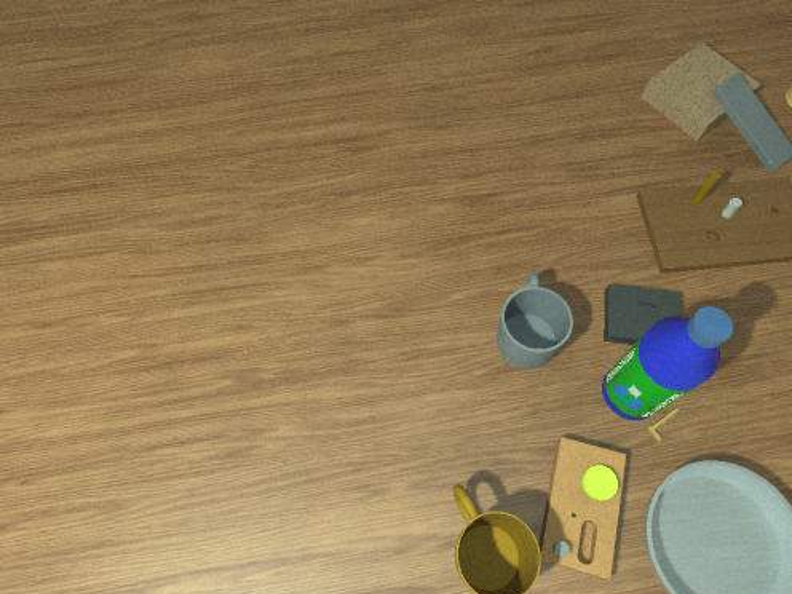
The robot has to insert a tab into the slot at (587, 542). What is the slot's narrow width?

0.6 inches.

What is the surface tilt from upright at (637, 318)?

90°.

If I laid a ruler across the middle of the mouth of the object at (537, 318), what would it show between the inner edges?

2.6 inches.

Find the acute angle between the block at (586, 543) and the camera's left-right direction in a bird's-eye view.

74°.

